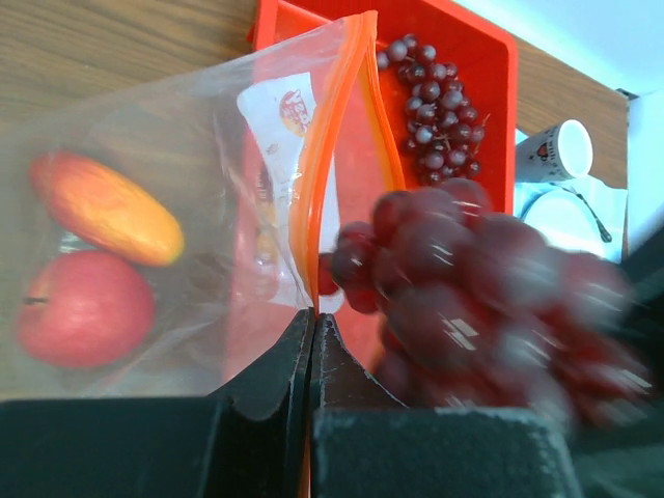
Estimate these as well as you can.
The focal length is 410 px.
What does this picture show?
A dark gripper is at the edge of an open clear zip-top bag with an orange zipper, with red grapes close to the camera and a red tray holding more grapes behind.

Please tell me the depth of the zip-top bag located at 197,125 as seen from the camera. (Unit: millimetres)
333

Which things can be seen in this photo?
There are red grapes, a clear bag with an orange zipper, a round red fruit, an oblong red-and-yellow item, a red tray, a cup and a dark gripper.

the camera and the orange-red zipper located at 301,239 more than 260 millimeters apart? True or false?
False

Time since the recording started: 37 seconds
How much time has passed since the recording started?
37 seconds have passed since the recording started.

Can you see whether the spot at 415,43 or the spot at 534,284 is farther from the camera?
spot at 415,43

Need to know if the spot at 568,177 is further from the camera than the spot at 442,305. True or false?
True

